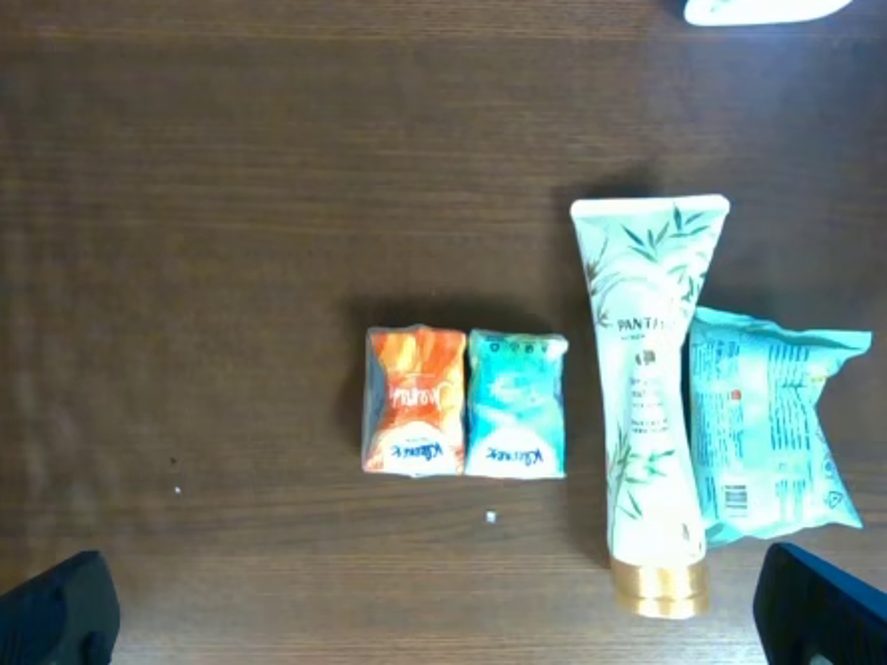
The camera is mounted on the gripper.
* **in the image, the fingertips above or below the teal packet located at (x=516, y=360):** Below.
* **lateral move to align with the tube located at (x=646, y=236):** 101 millimeters right.
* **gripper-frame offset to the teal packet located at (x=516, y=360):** 37 millimeters right, 73 millimeters down and 220 millimeters forward.
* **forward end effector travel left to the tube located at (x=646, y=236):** 244 millimeters.
